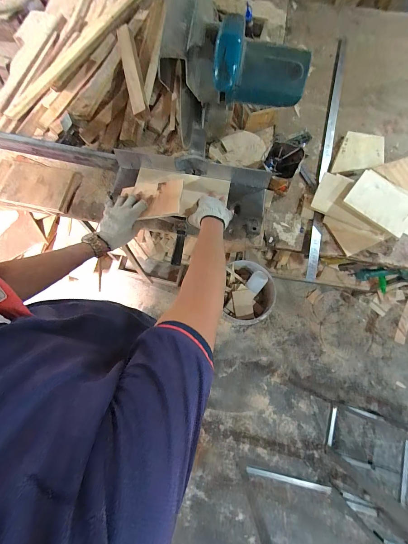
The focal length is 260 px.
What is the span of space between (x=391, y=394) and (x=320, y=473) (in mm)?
525

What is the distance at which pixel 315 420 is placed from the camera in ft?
4.108

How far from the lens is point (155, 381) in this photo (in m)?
0.205

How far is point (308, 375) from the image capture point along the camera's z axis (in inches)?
51.91

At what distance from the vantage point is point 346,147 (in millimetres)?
817

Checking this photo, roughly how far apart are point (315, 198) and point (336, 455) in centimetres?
120.1

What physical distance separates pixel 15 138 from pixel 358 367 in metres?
1.721

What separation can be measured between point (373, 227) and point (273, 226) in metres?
0.270

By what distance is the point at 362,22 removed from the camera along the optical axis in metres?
0.868

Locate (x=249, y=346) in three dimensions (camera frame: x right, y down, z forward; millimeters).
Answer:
(243, 398, 1372)

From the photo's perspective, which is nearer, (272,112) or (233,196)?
(233,196)

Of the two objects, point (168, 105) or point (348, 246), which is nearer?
point (348, 246)

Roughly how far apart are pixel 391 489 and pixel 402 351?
24.20 inches

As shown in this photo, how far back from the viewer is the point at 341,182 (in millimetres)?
751

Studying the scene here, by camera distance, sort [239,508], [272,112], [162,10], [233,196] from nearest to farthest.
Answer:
1. [233,196]
2. [272,112]
3. [162,10]
4. [239,508]

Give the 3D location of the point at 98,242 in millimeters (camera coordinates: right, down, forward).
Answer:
(-240, -67, 584)

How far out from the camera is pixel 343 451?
1.202m

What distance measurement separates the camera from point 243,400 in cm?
128.6

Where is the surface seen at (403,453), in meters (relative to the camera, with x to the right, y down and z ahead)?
(0.939, 0.854, 1.208)

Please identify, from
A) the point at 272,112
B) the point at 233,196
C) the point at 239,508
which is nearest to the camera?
the point at 233,196

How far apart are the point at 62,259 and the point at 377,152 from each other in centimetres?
94.6

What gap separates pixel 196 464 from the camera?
3.913 feet

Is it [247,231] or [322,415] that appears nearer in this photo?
[247,231]
